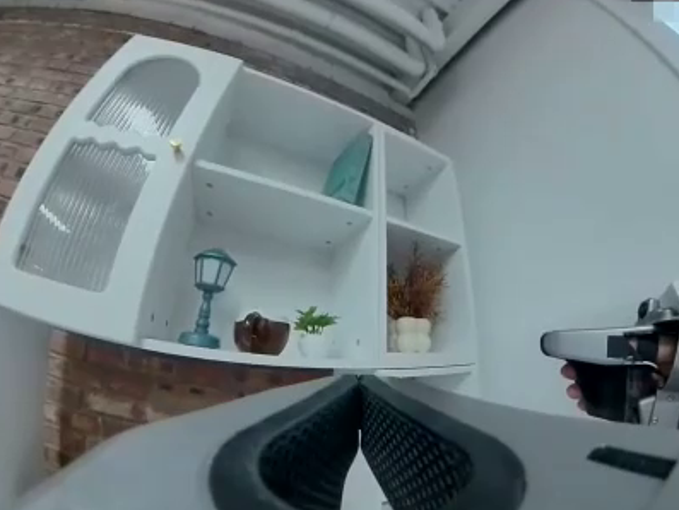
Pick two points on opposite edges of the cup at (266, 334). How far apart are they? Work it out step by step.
Actual size ~ 9.0 cm
Edges: (235, 329), (288, 338)
Size in pixels = sqrt((288 - 235)**2 + (338 - 329)**2) = 54 px
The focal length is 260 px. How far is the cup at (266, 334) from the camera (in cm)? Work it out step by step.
Depth = focal length * actual size / size in pixels = 260 * 9.0 / 54 = 43.3 cm
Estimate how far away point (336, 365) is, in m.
0.432
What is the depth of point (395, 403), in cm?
8.9
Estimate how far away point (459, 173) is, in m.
1.082
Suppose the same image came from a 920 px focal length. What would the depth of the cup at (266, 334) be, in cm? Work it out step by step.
Depth = focal length * actual size / size in pixels = 920 * 9.0 / 54 = 153.3 cm
